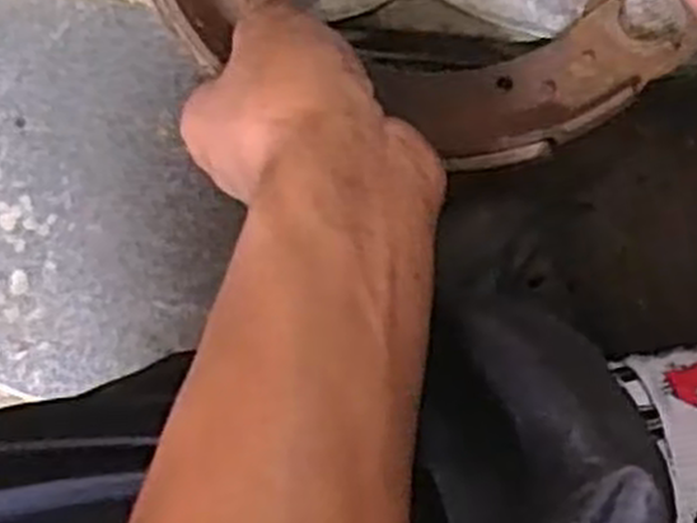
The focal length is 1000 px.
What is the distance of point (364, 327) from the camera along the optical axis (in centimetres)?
27.6

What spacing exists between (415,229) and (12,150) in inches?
11.03

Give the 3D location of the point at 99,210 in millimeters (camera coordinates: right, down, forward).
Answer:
(-118, -25, 495)

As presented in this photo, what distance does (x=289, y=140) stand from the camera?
29.8cm

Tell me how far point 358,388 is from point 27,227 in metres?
0.289

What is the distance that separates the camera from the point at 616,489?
9.98 inches

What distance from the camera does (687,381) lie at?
1.063ft

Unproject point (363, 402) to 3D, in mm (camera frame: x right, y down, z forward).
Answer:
(4, 37, 267)

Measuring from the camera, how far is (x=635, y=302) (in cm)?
43.5

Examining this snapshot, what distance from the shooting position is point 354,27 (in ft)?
1.301

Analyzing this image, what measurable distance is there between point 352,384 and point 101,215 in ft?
0.858

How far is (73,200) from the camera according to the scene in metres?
0.499

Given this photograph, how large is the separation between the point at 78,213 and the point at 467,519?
0.290 m

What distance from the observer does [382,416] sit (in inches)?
10.60

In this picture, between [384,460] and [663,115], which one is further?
[663,115]

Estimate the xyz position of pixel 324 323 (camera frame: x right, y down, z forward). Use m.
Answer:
(-0.006, 0.017, 0.272)

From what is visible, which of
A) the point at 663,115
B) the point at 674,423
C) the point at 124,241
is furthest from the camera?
the point at 124,241

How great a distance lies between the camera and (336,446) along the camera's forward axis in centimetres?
25.9

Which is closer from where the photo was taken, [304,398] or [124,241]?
[304,398]

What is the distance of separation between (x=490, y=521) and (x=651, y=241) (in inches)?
7.90

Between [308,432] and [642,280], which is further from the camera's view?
[642,280]

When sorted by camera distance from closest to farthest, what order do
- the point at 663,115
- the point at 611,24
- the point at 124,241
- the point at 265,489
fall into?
the point at 265,489 < the point at 611,24 < the point at 663,115 < the point at 124,241

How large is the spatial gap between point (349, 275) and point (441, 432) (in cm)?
5.5
